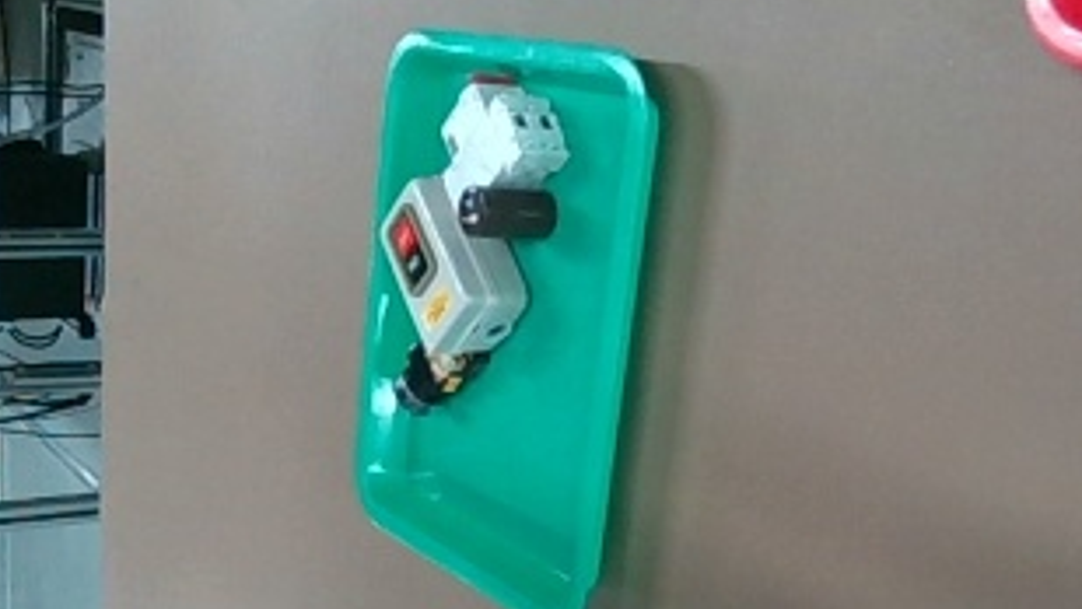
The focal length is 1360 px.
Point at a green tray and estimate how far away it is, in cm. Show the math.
Location: (488, 484)
Edge pixels: (463, 577), (532, 39)
Span in the image = √((532 - 463)² + (577 - 39)²) = 542 px
Physical span ≈ 33.4 cm
Distance = focal length × physical span / span in the image = 1360 × 33.4 / 542 = 83.8 cm
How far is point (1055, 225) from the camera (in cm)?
55.2
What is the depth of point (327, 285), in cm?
104.9
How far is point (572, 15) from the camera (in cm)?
78.1
